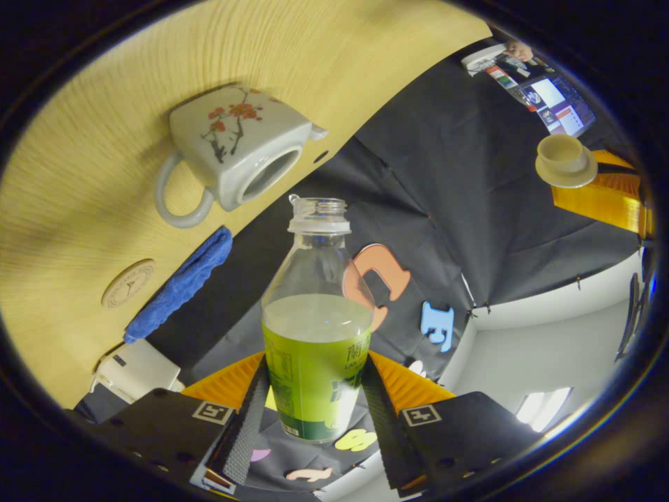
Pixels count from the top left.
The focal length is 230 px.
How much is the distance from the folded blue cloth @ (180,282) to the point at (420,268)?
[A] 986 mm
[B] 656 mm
A
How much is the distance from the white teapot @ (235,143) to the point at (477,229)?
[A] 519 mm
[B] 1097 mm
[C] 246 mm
B
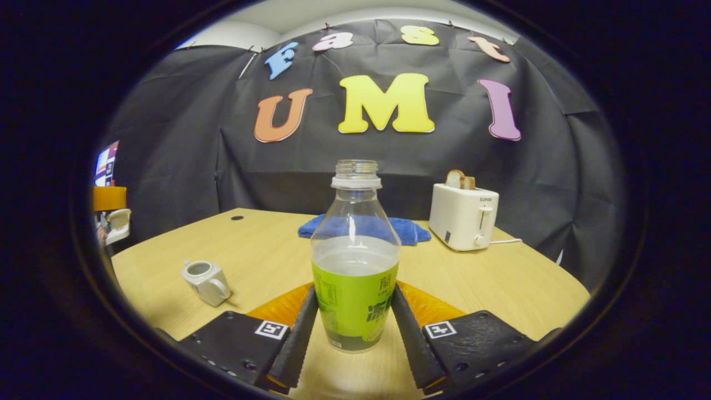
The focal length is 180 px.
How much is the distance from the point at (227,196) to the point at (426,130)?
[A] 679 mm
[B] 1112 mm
B
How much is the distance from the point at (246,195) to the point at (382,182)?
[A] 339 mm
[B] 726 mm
B
